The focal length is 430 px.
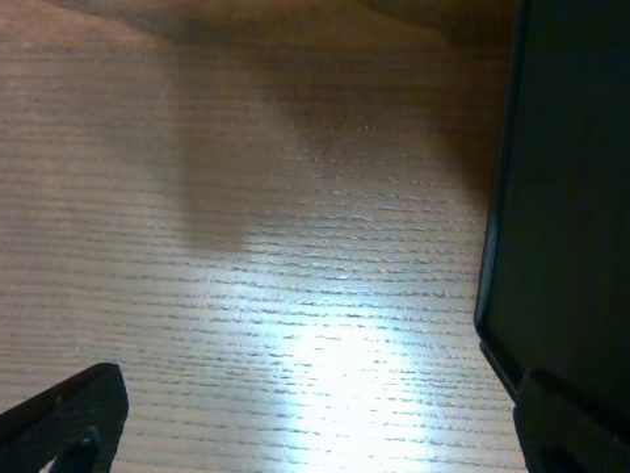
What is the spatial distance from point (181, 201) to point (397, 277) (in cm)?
7.6

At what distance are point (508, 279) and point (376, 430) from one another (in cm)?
8.2

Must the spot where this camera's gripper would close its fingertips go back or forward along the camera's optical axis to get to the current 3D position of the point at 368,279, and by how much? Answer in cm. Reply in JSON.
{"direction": "forward", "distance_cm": 5.0}

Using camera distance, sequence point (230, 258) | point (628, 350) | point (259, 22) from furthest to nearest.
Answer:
point (230, 258)
point (259, 22)
point (628, 350)

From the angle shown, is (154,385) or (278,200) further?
(154,385)

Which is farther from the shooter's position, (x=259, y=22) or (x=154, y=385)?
(x=154, y=385)

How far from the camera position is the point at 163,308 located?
15.0cm

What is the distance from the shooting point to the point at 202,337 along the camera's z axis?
15.3cm

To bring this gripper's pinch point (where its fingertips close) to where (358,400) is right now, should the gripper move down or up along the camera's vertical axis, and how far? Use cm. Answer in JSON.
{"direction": "down", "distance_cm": 2.7}

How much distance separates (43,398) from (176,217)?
2.91 inches

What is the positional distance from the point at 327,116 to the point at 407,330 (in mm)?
78

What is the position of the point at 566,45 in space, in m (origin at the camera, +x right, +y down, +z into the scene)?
(0.056, -0.043, 0.094)

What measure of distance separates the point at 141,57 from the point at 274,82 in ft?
0.13

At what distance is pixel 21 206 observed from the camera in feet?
0.46

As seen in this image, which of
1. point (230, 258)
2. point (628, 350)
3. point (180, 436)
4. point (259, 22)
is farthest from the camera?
point (180, 436)

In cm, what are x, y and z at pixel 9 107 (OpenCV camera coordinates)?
(-9.5, -4.0, 13.2)

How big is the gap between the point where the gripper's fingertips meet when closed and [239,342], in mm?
64

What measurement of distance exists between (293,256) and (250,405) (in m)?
0.06

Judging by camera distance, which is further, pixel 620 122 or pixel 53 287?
pixel 53 287

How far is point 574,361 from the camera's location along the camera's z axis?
8.7 centimetres

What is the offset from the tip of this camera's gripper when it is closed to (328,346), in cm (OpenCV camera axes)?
(0.5, 0.5, 5.7)

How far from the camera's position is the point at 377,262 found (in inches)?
5.64

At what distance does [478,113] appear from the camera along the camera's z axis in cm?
12.9

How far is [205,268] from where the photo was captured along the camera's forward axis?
145mm

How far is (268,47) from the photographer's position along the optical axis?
4.94 inches

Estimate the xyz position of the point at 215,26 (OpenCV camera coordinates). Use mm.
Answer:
(-29, -61, 124)

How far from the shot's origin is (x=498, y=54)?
124 mm
